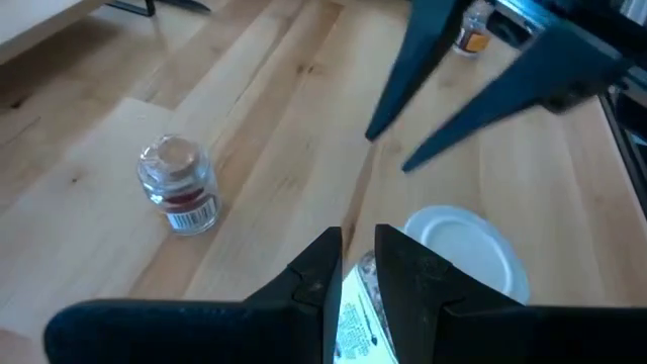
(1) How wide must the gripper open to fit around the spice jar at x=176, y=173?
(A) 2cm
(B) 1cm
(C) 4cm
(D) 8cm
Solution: C
